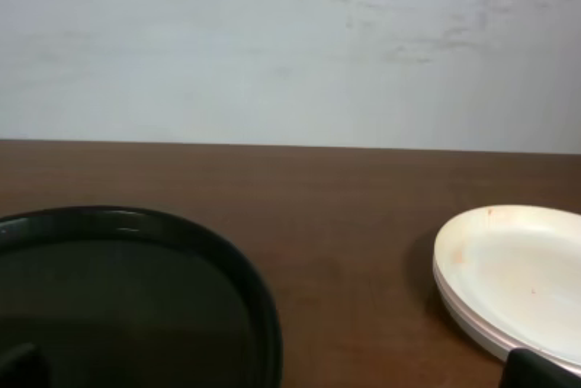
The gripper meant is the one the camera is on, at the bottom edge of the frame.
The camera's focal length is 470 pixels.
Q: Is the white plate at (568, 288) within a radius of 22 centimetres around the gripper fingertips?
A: no
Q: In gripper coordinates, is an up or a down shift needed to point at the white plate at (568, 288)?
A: down
